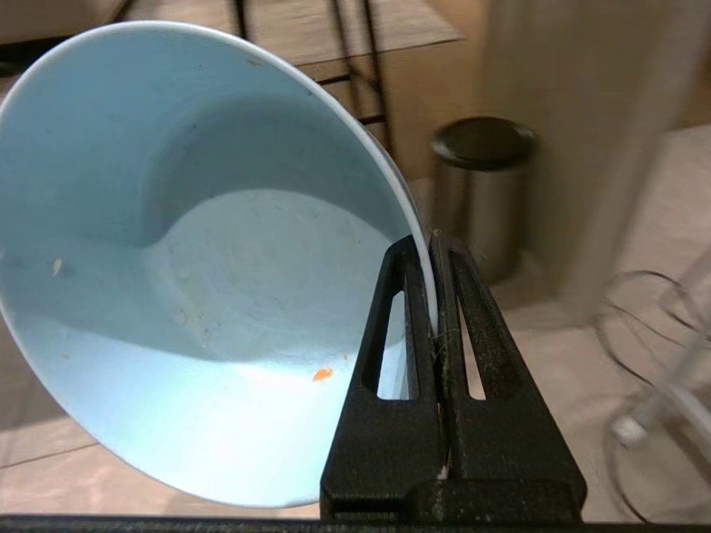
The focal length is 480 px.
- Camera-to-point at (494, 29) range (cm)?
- 105.2 cm
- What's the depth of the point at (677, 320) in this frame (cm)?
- 95.1 cm
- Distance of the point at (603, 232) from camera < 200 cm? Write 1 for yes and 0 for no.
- 1
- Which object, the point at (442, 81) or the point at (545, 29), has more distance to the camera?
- the point at (442, 81)
